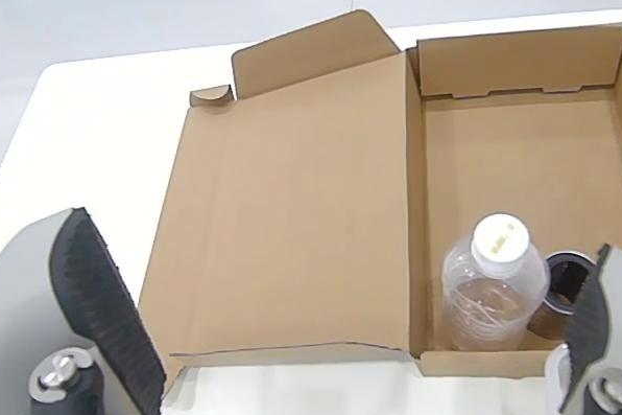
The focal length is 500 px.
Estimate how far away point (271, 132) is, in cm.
53.2
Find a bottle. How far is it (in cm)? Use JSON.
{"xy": [497, 277], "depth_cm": 28.4}
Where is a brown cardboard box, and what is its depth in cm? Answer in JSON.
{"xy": [325, 185], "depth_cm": 47.0}
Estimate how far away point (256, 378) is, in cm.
44.7
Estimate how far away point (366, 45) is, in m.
0.507
